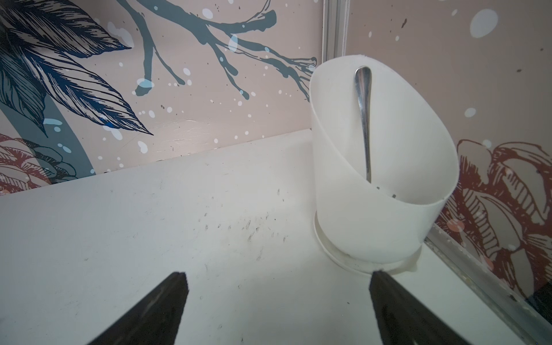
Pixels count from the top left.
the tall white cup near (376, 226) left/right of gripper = Right.
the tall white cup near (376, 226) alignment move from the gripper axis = Right by 84 mm; down by 25 mm.
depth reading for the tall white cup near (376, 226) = 163 mm.
